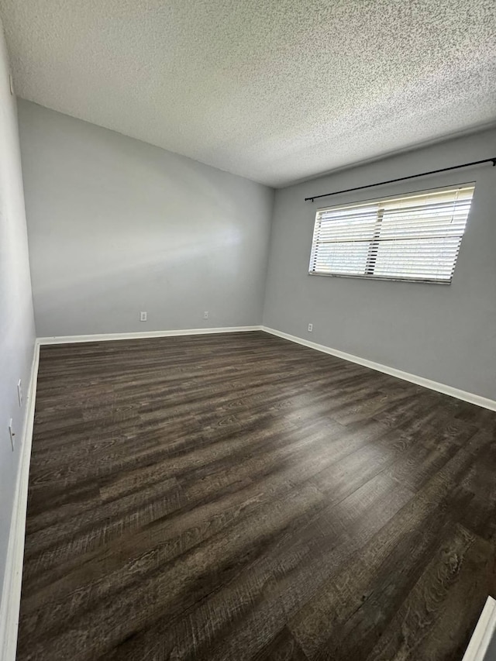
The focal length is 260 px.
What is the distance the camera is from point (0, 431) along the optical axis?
906mm

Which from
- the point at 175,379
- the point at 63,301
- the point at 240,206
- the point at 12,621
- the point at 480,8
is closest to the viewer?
the point at 12,621

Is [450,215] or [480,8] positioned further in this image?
[450,215]

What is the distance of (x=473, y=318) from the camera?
2646mm

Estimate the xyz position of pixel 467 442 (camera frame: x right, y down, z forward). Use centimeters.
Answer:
(167, 85, 195)

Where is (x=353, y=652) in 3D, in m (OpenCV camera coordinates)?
(0.32, 0.99, 0.79)

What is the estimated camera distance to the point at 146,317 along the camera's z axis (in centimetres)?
389

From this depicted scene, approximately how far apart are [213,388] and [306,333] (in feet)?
7.75

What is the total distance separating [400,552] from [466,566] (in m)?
0.27

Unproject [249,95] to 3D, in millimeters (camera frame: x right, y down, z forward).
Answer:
(17, -2069, 2264)

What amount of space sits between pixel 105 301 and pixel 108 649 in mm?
3429

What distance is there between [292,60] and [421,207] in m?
2.11

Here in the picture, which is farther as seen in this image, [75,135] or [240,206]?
[240,206]

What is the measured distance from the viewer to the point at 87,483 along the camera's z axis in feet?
4.26

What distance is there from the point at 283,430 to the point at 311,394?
0.75 metres

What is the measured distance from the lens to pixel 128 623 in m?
0.79

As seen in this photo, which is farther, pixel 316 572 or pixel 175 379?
pixel 175 379

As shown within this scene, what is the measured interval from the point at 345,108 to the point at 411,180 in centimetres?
127

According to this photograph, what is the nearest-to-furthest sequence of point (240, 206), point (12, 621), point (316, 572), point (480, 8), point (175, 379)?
point (12, 621)
point (316, 572)
point (480, 8)
point (175, 379)
point (240, 206)

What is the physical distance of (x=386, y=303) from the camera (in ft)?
10.9

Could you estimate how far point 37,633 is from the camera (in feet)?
2.47

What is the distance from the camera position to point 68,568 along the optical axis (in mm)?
930

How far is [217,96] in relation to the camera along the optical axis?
2.31 meters
